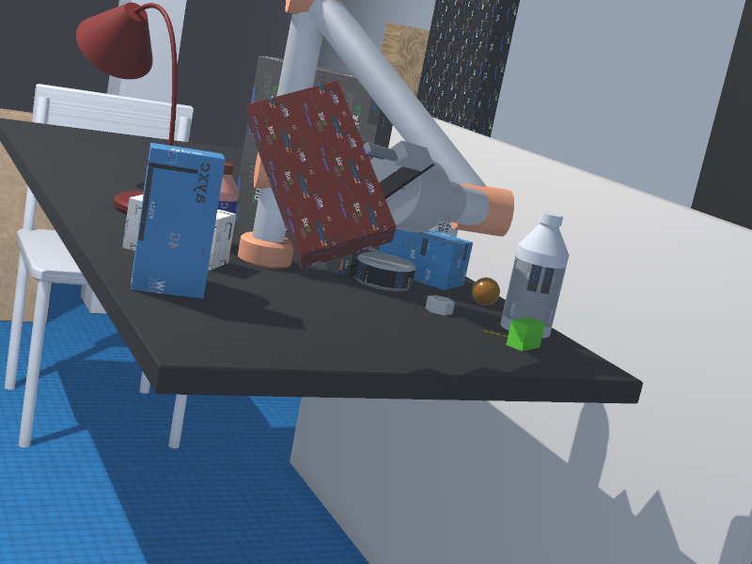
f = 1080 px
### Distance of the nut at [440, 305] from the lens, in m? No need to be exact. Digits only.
1.4

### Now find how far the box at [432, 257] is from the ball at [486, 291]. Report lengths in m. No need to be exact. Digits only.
0.1

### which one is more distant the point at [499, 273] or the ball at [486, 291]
point at [499, 273]

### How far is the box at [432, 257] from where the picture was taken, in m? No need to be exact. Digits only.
1.6

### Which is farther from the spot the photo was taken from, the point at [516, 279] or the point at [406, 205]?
point at [516, 279]

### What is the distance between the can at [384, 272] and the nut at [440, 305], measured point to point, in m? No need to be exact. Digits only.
0.1

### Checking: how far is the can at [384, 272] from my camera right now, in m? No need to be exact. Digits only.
1.5

